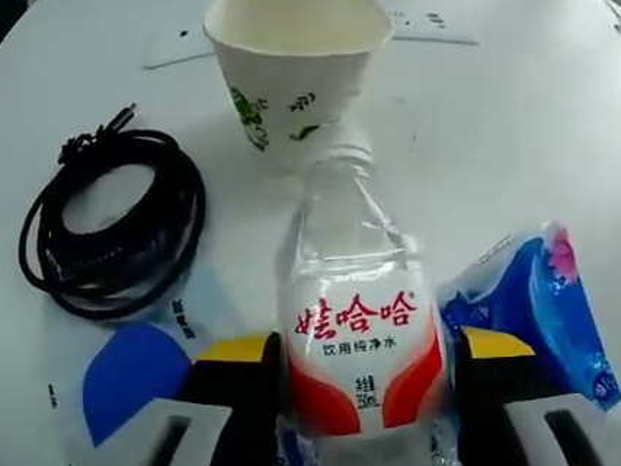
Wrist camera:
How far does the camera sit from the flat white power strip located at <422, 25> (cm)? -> The flat white power strip located at <422, 25> sits about 21.6cm away.
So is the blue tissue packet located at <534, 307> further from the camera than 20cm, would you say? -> no
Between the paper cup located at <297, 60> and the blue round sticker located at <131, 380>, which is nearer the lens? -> The paper cup, by the look of it.
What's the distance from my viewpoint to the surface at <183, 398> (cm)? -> The surface at <183, 398> sits about 7.2cm away.
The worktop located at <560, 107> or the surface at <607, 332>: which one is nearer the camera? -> The surface at <607, 332>, I think.
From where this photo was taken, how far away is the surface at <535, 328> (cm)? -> Somewhere near 10.5cm.
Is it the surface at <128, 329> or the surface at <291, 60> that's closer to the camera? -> That would be the surface at <291, 60>.
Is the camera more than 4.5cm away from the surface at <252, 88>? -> yes
